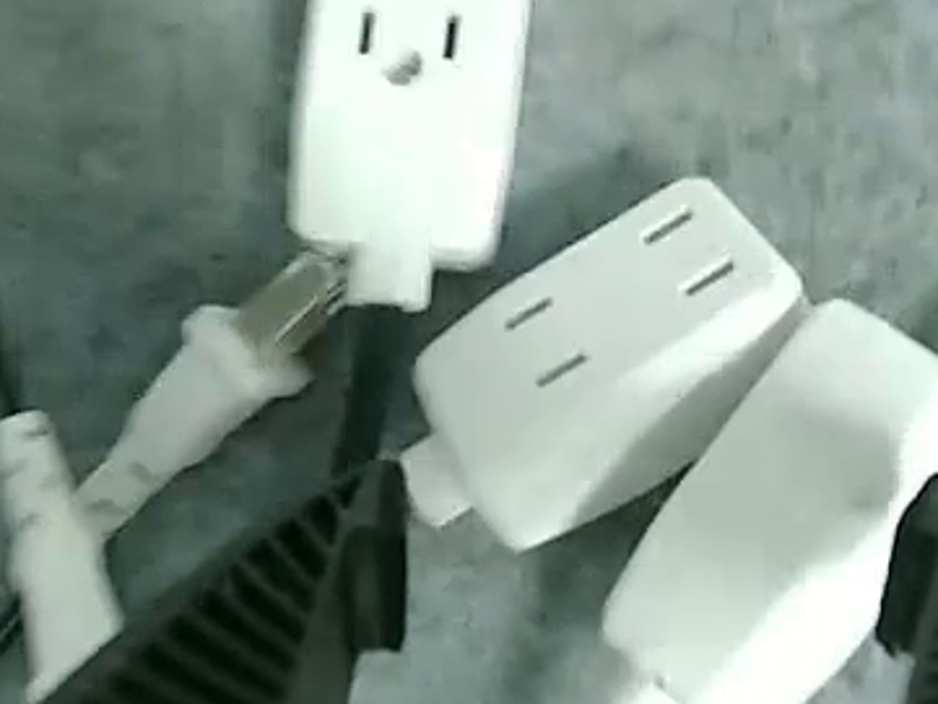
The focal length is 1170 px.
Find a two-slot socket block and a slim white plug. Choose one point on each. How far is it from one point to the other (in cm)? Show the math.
Two-slot socket block: pixel (578, 359), depth ≈ 15.1 cm
Slim white plug: pixel (227, 377), depth ≈ 15.9 cm
Offset in the image plane ≈ 4.7 cm
Depth offset = 15.9 - 15.1 = 0.8 cm
Total distance = √(offset in the image plane² + depth offset²) = √(4.7² + 0.8²) = 4.8 cm
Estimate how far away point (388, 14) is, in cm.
16.9
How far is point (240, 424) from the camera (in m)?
0.177
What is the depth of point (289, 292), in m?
0.164
